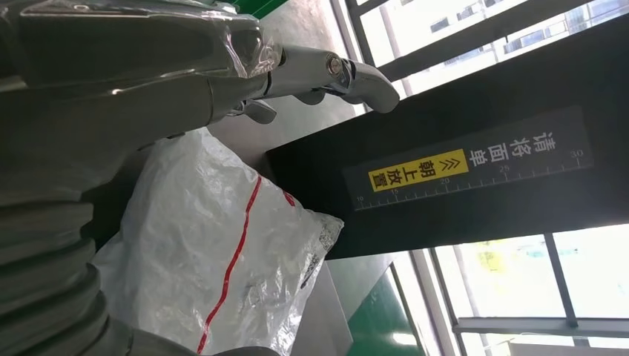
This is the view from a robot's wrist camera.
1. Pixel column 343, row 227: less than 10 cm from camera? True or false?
false
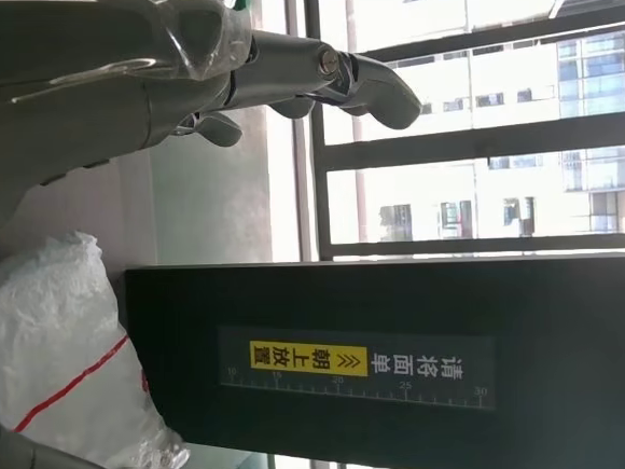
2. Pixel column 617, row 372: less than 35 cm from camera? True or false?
true
